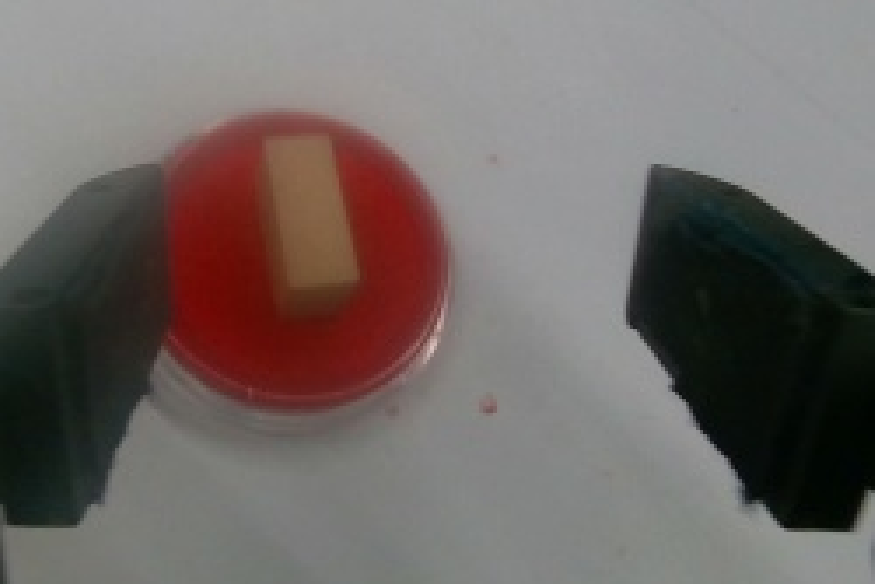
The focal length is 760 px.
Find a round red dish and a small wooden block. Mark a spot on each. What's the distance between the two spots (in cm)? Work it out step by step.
Round red dish: pixel (285, 361), depth ≈ 16.9 cm
Small wooden block: pixel (302, 208), depth ≈ 16.3 cm
Difference across the image ≈ 3.4 cm
Depth difference = 16.9 - 16.3 = 0.6 cm
Straight-line distance = √(difference across the image² + depth difference²) = √(3.4² + 0.6²) = 3.5 cm
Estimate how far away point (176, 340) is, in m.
0.167
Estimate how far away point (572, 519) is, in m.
0.184
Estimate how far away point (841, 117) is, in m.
0.268
